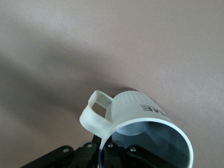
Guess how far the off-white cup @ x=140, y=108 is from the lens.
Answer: 5.2 inches
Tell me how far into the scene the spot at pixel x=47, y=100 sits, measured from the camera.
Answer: 9.5 inches
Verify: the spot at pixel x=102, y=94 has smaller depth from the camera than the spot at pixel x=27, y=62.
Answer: Yes
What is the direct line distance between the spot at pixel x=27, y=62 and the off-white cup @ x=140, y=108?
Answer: 8.6 inches
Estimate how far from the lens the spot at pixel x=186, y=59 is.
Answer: 8.0 inches
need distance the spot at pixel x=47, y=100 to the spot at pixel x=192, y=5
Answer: 10.9 inches
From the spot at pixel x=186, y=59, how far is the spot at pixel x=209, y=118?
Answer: 3.9 inches
